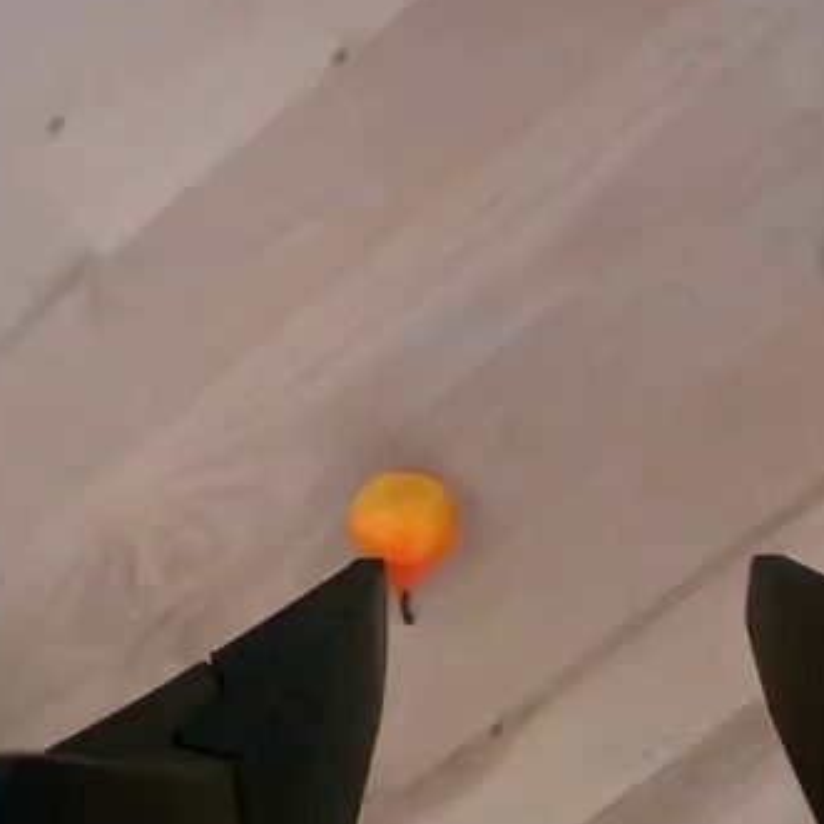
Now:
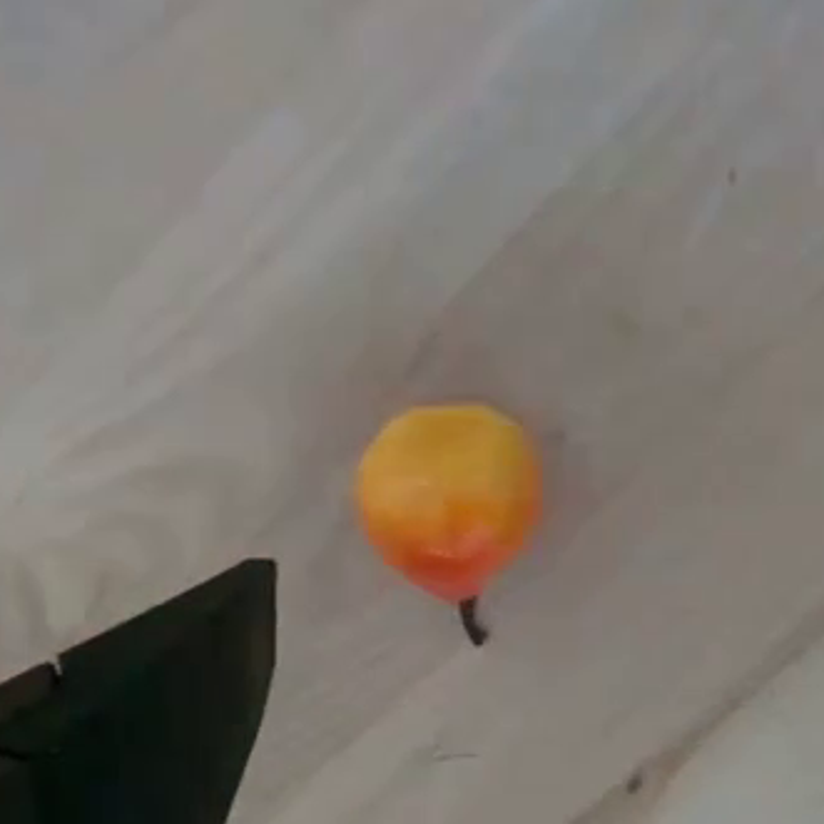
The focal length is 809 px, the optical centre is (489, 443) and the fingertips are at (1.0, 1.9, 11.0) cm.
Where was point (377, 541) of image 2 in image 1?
[358, 547]
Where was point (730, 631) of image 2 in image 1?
[572, 631]
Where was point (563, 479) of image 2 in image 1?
[475, 524]
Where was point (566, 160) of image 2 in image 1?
[509, 330]
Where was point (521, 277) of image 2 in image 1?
[463, 402]
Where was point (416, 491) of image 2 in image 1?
[385, 521]
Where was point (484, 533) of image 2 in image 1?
[421, 551]
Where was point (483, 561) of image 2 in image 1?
[418, 569]
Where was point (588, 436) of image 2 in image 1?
[495, 499]
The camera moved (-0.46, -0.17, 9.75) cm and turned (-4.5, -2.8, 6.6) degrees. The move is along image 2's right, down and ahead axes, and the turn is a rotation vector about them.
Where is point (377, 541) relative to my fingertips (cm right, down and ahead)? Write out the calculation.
Match in image 1: (358, 547)
Lens distortion: small
With the camera's turn undone = (358, 547) rotated by (4.5, 2.8, -6.6) degrees = (408, 494)
Parallax in y = 494 − 541 = -47 px
Pixels from centre = 494 − 443 = 51 px
Depth = (focal length × move down − pixels from centre × move ahead) / parallax = (809 × (-0.17) − 51 × 9.75) / (-47) = (-137.53 − 497.25) / (-47) = -634.78 / (-47) = 13.5 cm
Right of the camera = (x − centre x) × depth / focal length = (377 − 489) × 13.5 / 809 = -1.9 cm
Down from the camera = (y − centre y) × depth / focal length = (541 − 443) × 13.5 / 809 = 1.6 cm
From the fingertips = (right, down, depth) − fingertips = (-1.9, 1.6, 13.5) − (1.0, 1.9, 11.0) = (-2.9, -0.3, 2.5) cm
Between the fingers? no
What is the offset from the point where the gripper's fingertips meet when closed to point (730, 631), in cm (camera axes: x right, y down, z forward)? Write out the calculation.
Match in image 1: (572, 631)
Lens distortion: small
With the camera's turn undone = (572, 631) rotated by (4.5, 2.8, -6.6) degrees = (628, 553)
Parallax in x = 628 − 730 = -102 px
Pixels from centre = 628 − 489 = 139 px
Depth = (focal length × move right − pixels from centre × move ahead) / parallax = (809 × (-0.46) − 139 × 9.75) / (-102) = (-372.14 − 1355.25) / (-102) = -1727.39 / (-102) = 16.9 cm
Right of the camera = (x − centre x) × depth / focal length = (730 − 489) × 16.9 / 809 = 5.0 cm
Down from the camera = (y − centre y) × depth / focal length = (631 − 443) × 16.9 / 809 = 3.9 cm
From the fingertips = (right, down, depth) − fingertips = (5.0, 3.9, 16.9) − (1.0, 1.9, 11.0) = (4.0, 2.0, 5.9) cm
Between the fingers? no
